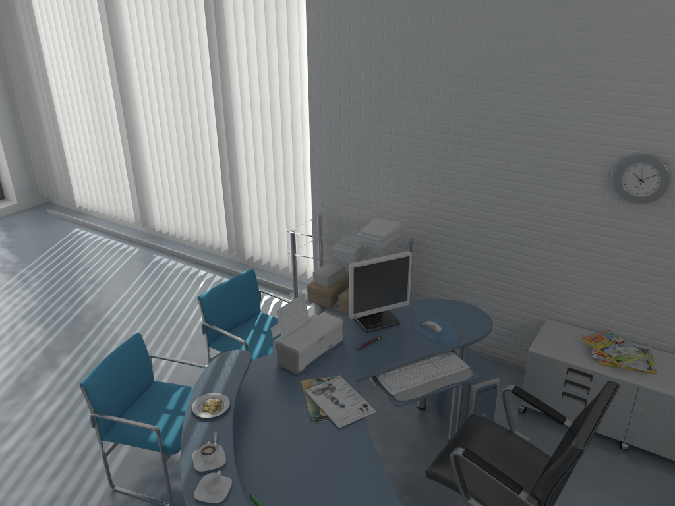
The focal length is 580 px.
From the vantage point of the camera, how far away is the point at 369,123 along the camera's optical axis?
4.09 m

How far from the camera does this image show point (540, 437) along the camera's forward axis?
3.55m

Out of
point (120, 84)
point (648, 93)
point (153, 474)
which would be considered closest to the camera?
point (648, 93)

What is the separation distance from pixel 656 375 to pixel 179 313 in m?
3.48

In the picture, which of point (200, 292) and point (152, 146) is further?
point (152, 146)

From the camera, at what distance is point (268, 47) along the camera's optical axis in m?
4.37

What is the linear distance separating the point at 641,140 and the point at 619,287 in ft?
2.99

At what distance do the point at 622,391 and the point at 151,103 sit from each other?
4.41m

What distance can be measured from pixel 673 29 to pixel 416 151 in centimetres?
161

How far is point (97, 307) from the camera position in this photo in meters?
4.96

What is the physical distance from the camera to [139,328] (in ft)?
15.3

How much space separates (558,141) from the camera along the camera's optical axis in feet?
11.3

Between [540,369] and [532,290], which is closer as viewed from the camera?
[540,369]

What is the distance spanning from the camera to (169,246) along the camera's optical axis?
6045mm

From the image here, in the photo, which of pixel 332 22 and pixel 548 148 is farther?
pixel 332 22

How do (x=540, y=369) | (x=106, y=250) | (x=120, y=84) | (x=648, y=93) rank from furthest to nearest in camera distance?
(x=106, y=250), (x=120, y=84), (x=540, y=369), (x=648, y=93)

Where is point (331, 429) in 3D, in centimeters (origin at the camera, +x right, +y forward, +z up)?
(-2, 255, -77)

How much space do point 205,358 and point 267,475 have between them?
82.5 inches

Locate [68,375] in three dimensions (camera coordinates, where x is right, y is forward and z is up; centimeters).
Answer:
(-190, 413, -86)

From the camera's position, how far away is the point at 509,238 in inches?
151

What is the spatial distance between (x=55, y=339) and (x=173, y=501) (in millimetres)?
2018

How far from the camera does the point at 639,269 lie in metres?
3.46

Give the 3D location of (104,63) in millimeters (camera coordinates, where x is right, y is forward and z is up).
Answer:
(-2184, 5479, 1776)
